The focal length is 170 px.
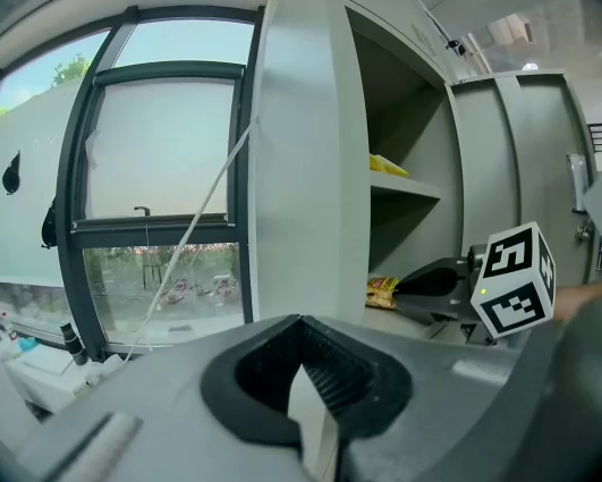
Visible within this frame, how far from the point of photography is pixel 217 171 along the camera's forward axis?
70.8 cm

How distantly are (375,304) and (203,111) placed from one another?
101.7 cm

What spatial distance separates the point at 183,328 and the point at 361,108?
51.85 inches

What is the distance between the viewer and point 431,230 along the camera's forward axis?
0.980 ft

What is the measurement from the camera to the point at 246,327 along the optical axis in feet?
0.293

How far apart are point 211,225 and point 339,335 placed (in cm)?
74.4

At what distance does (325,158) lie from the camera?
133 mm

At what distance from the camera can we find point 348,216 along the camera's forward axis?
0.387ft

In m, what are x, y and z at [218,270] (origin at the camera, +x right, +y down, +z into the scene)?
(-0.491, 0.180, 0.956)

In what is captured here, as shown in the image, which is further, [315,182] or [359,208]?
[315,182]

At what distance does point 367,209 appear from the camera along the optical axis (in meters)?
0.125

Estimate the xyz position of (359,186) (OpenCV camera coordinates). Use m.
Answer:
(0.044, -0.040, 0.119)

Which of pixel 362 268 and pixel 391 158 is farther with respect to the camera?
pixel 391 158

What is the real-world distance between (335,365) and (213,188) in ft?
1.634

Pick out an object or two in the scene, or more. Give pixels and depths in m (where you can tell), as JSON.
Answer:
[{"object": "packet", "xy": [383, 293], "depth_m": 0.267}, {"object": "window", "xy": [160, 165]}]

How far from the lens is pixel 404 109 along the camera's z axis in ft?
0.995

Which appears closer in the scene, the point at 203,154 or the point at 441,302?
the point at 441,302

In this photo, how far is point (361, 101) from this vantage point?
0.368 ft
